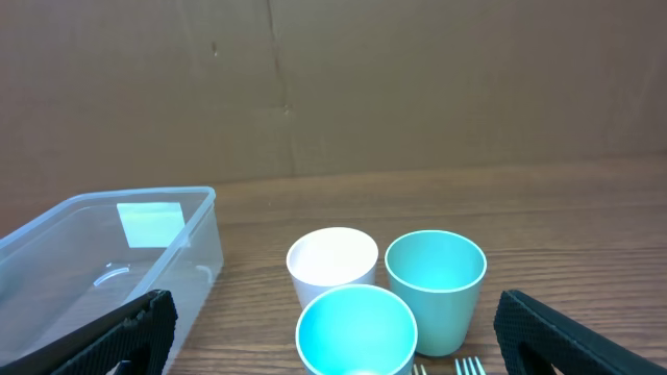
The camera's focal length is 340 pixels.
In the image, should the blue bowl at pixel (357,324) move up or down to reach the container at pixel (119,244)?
up
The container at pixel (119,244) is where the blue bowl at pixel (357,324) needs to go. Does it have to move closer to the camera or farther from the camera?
farther
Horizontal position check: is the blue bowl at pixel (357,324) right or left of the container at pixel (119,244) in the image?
right
